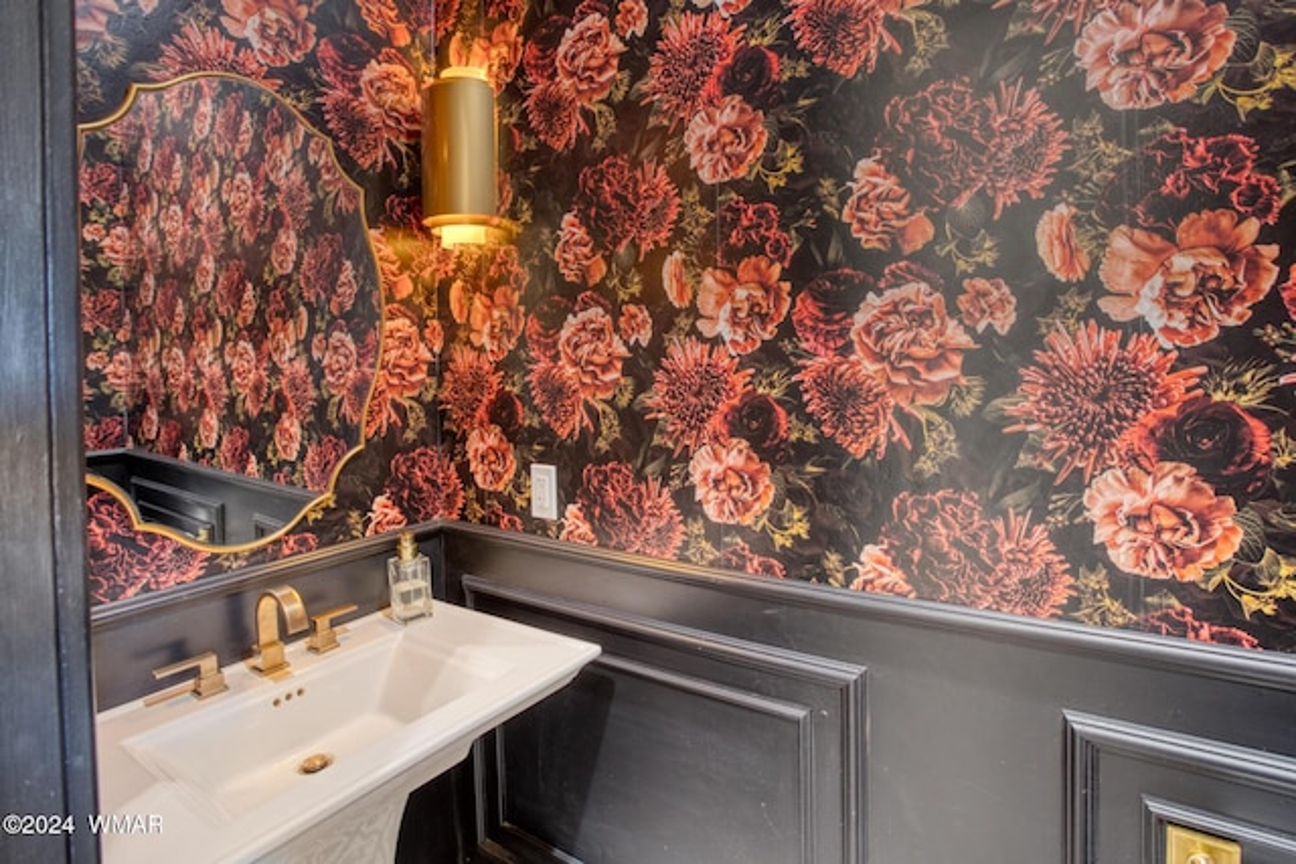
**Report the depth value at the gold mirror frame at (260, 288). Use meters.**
1.44 m.

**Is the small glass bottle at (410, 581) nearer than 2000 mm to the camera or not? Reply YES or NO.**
YES

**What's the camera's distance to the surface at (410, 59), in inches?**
It's roughly 65 in from the lens.

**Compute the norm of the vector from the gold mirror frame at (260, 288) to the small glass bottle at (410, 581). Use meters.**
roughly 0.60 m

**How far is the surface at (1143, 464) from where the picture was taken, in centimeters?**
Maybe 106 cm.

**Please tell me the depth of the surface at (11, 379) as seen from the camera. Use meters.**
Somewhere near 0.58 m.

